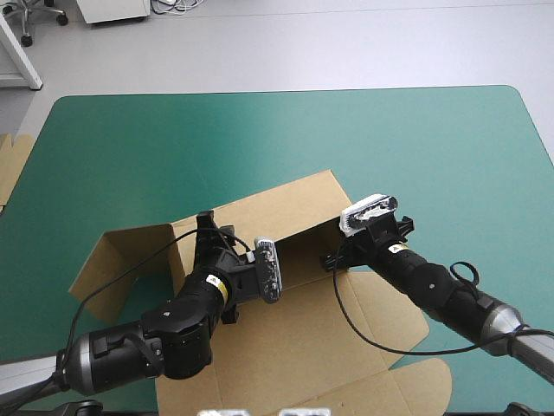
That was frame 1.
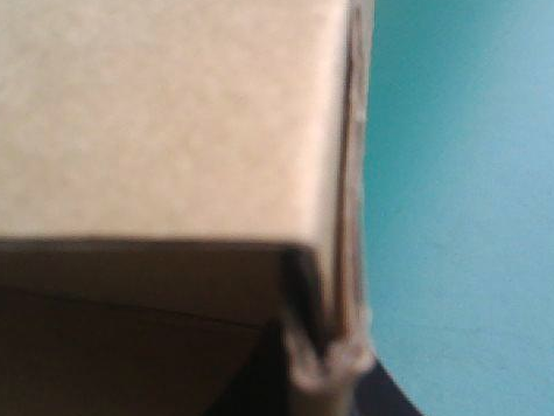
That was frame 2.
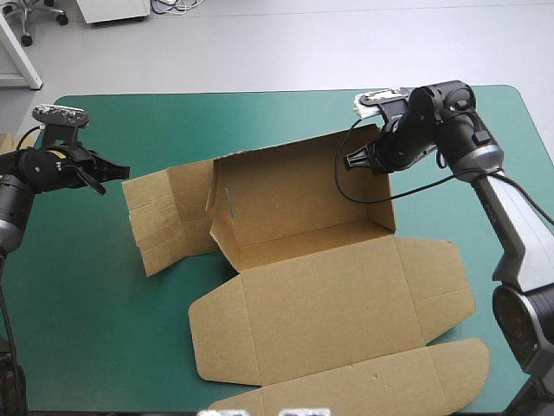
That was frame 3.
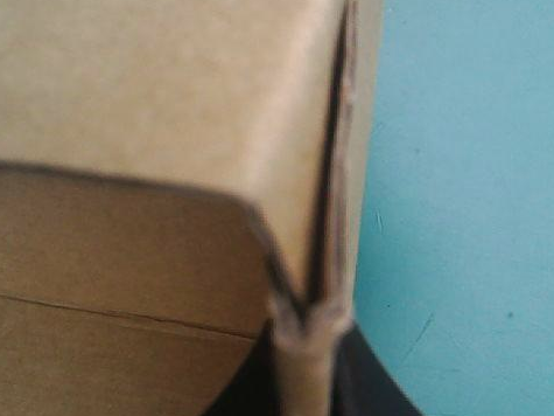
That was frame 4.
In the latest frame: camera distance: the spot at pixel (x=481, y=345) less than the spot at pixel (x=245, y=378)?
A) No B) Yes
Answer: A
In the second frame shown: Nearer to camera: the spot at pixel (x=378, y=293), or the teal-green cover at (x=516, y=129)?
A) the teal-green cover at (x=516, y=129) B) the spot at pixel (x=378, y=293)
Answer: B
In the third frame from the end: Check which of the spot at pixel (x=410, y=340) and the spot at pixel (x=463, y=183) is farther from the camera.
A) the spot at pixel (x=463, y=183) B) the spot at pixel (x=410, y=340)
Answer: A
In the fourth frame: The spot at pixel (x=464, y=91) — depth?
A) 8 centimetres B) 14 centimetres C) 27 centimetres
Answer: C
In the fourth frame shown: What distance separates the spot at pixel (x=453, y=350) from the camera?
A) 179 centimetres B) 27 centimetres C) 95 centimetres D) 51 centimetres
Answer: B
